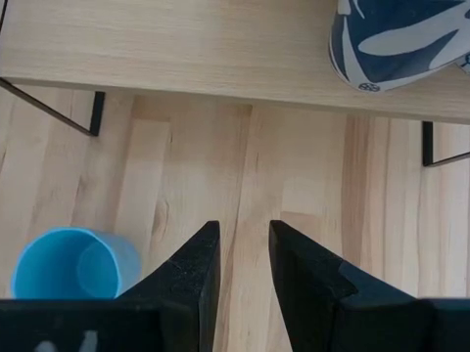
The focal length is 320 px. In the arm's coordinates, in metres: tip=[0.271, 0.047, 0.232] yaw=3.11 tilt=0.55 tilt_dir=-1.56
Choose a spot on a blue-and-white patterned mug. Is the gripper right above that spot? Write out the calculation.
Blue-and-white patterned mug: at (425, 35)
Spot straight below the gripper: (233, 235)
Error right in the picture ≈ 0.088 m
Error up in the picture ≈ 0.094 m
Picture right, in the arm's axes = (cos(yaw), sin(yaw)) = (cos(3.11), sin(3.11)) = (-1.000, 0.032)
Picture up, in the arm's axes = (-sin(yaw), cos(yaw)) = (-0.032, -1.000)
Move = error right × picture right + error up × picture up = 0.088 × (-1.000, 0.032) + 0.094 × (-0.032, -1.000) = (-0.091, -0.091) m
Goal = tip + move = (0.271, 0.047) + (-0.091, -0.091) = (0.180, -0.044) m
Distance to move = √((-0.091)² + (-0.091)²) = 0.129 m
Lined up (within 0.02 m)? 0.129 ≥ 0.02, so no
